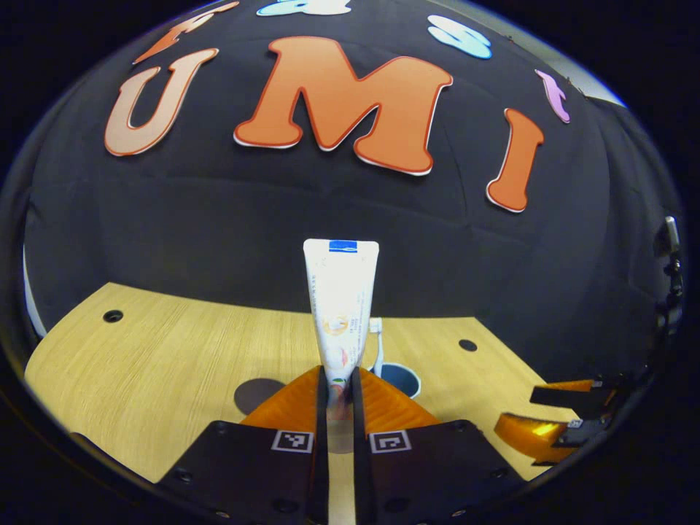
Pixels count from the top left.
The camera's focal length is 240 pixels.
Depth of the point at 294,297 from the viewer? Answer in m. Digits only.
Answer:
0.543
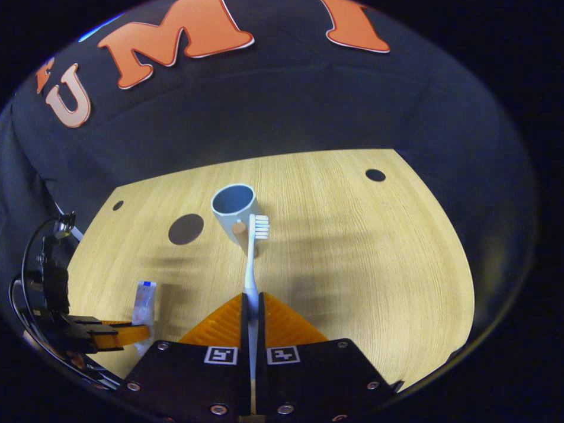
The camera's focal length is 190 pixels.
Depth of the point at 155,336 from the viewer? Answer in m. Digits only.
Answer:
0.211
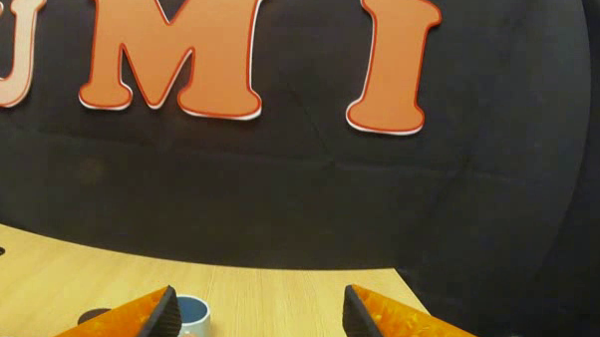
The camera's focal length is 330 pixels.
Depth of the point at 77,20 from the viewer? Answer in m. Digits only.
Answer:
0.442
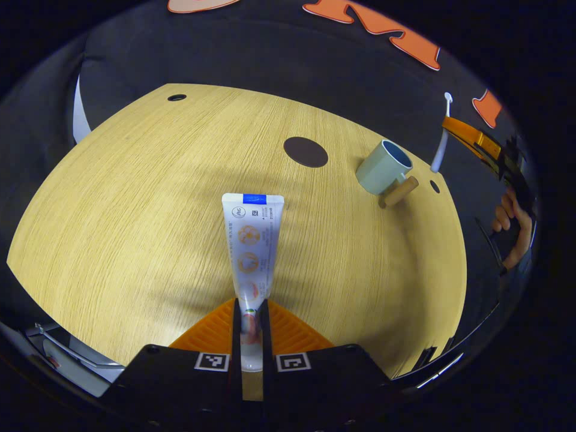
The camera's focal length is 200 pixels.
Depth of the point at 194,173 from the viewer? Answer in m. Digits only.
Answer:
0.258
